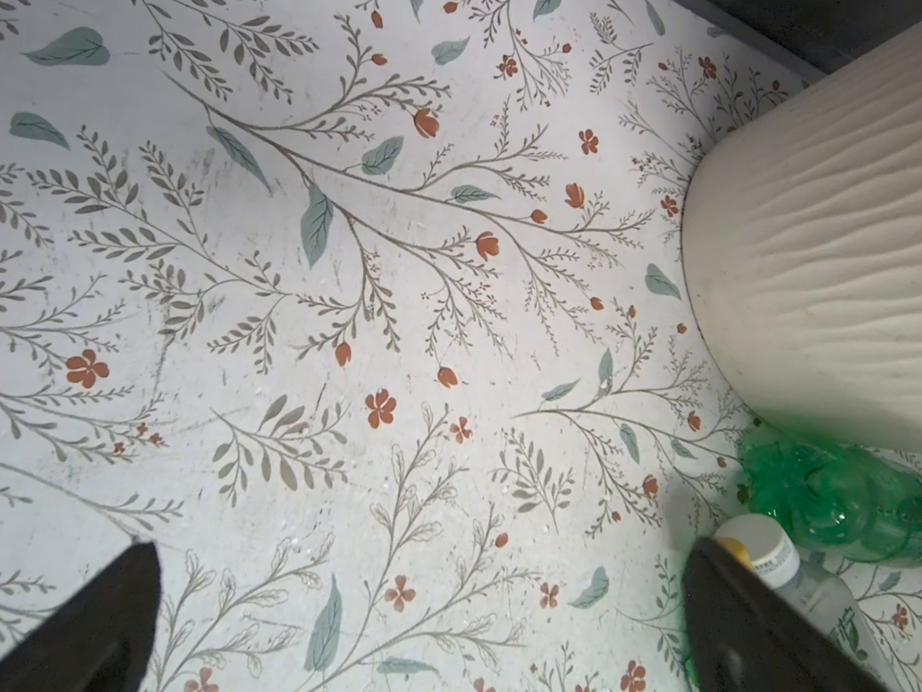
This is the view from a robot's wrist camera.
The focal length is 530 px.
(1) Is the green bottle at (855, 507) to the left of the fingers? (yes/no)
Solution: no
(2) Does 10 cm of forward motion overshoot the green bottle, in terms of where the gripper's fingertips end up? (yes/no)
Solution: no
